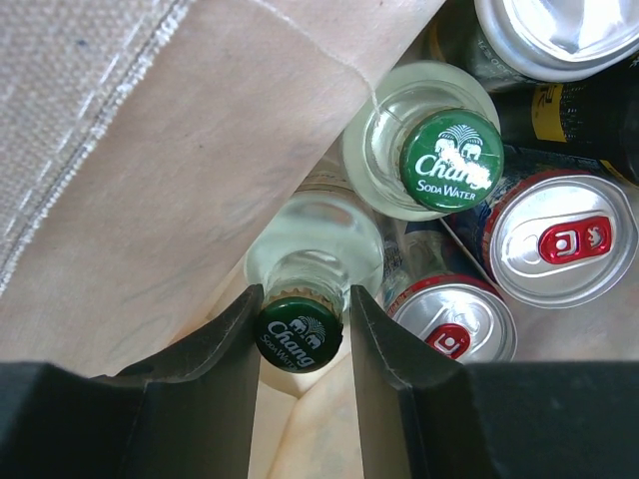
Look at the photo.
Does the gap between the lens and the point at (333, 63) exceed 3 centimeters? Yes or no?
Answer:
Yes
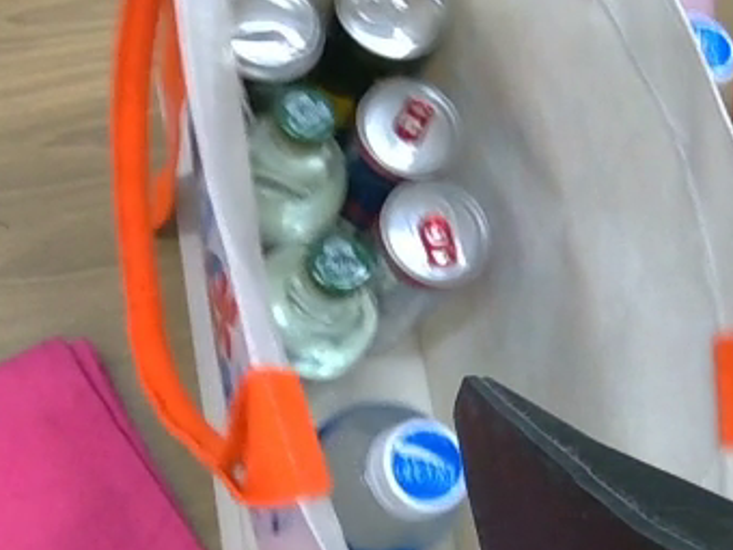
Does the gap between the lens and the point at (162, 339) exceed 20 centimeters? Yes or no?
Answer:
Yes
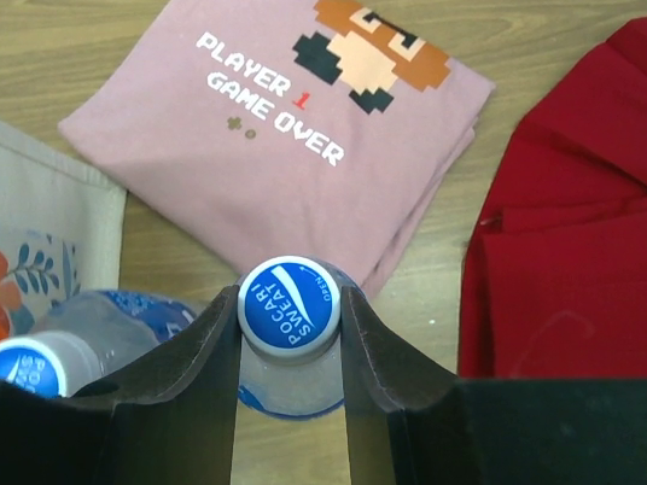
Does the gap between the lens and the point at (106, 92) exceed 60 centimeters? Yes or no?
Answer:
No
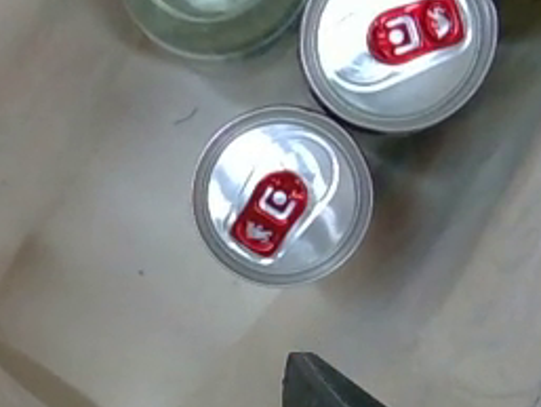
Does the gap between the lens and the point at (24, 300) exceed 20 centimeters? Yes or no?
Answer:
Yes
